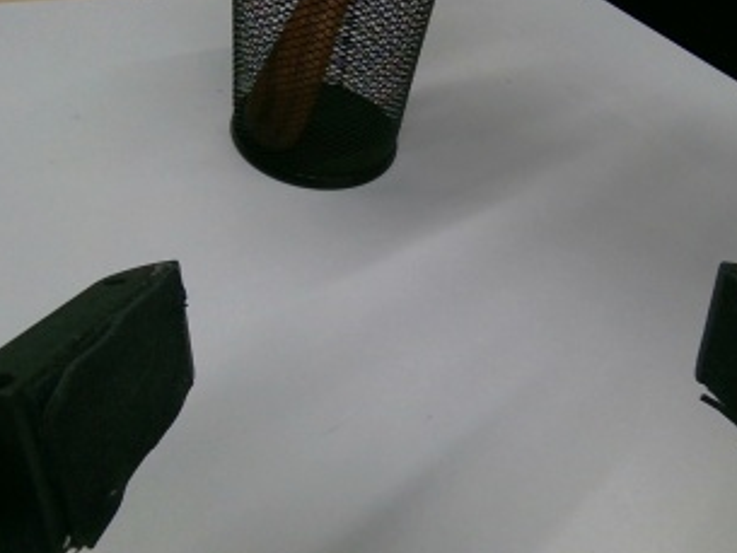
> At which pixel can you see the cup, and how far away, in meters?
column 322, row 90, 0.215 m
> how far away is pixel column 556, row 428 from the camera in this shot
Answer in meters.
About 0.187 m.
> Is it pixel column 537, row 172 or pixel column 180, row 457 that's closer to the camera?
Pixel column 180, row 457.
